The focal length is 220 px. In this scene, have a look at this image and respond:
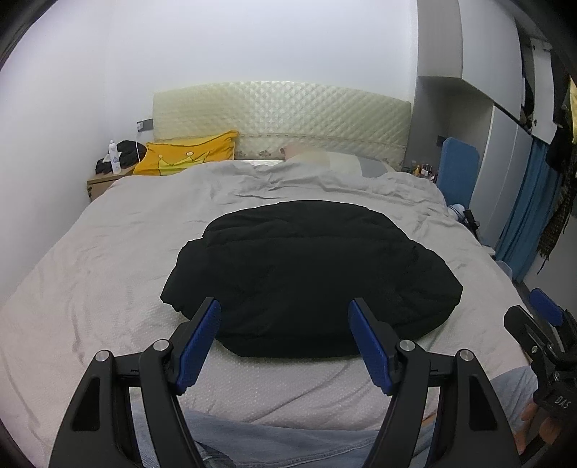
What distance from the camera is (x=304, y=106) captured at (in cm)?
118.3

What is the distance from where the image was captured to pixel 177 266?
0.346 meters

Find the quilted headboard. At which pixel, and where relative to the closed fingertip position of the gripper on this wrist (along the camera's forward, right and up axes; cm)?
[281, 115], offset (108.2, -2.0, 81.1)

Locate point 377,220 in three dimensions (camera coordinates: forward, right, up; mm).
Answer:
(448, 196, 46)

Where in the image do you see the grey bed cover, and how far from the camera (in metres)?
[108, 259], 0.485 metres

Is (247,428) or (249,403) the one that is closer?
(247,428)

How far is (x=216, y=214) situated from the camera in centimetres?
70.3

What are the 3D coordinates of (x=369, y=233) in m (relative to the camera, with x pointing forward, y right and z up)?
(0.397, 0.158, 0.017)

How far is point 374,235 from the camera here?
15.49 inches

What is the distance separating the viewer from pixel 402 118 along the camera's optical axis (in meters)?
1.186

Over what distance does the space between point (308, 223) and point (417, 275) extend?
0.228 metres

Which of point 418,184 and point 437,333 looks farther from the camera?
point 418,184

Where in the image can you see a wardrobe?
(505, 108)

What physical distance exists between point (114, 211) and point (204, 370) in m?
0.753

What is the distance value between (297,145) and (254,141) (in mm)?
272

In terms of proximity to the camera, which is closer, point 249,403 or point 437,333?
point 249,403

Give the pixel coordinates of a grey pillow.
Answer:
(346,162)

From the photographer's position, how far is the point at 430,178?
1.378 meters

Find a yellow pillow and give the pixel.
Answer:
[188,153]

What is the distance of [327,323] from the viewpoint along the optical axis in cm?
30.0

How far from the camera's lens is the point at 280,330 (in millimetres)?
300

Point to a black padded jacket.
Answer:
(307, 274)

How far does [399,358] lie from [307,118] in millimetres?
1409
